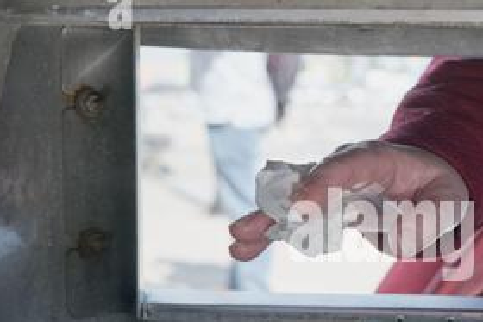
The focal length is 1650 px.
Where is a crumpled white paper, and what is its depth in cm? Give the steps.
Position in the image: (292, 221)
Edges: (256, 191), (380, 209)
Apparent span = √((380 - 256)² + (209 - 191)²) = 125 px
True span ≈ 9.0 cm
Distance from the camera = focal length × true span / apparent span = 1650 × 9.0 / 125 = 118.8 cm
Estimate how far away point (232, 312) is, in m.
1.26
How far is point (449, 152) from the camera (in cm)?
133.3
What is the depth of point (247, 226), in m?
1.20
